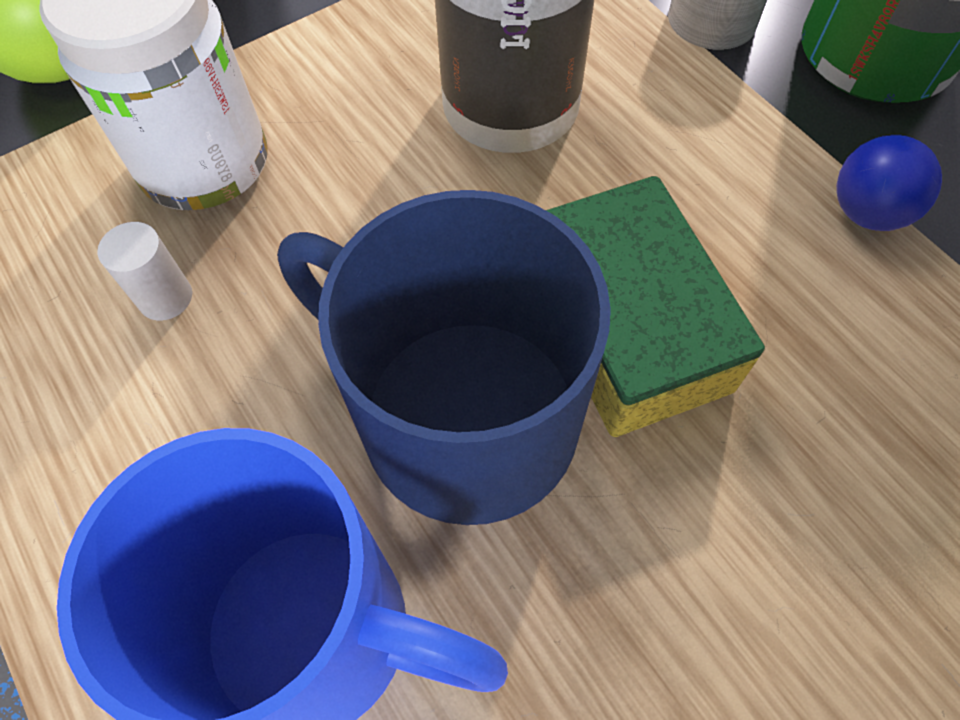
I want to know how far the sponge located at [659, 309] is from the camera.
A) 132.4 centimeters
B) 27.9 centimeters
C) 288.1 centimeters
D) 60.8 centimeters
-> B
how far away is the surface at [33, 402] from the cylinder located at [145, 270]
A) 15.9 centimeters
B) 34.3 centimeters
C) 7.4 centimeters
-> C
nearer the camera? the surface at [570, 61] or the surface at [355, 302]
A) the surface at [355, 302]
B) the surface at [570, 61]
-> A
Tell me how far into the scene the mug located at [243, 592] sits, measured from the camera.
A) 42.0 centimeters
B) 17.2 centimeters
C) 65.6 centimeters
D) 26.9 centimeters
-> D
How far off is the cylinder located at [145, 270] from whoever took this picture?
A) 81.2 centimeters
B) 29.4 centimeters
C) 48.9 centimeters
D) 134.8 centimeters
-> B
